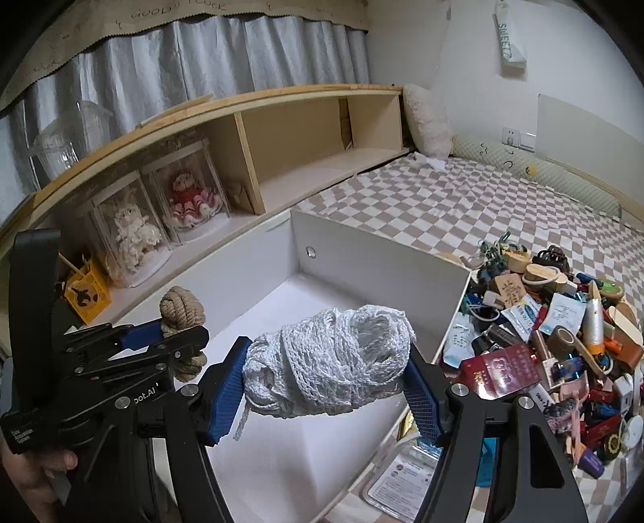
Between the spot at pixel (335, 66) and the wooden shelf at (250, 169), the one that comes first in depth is the wooden shelf at (250, 169).
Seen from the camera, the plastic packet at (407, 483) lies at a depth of 158 mm.
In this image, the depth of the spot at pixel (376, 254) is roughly 295 mm.
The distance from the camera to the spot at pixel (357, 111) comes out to 901 mm.
